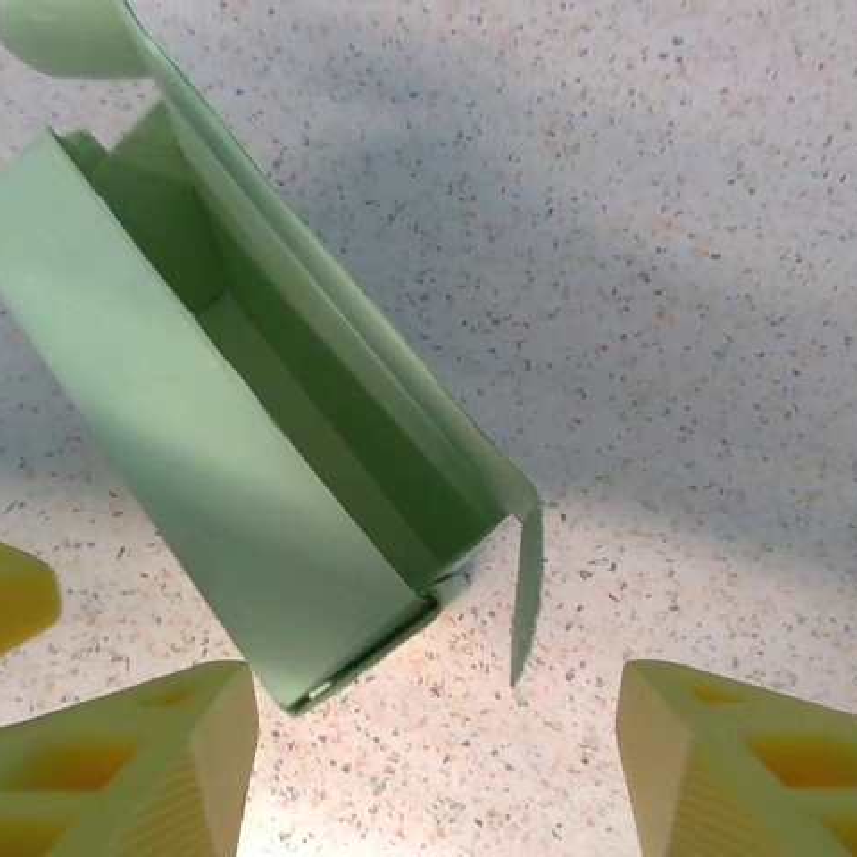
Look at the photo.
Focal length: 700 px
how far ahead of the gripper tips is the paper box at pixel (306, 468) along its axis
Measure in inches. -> 2.4
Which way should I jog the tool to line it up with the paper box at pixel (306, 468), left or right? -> left
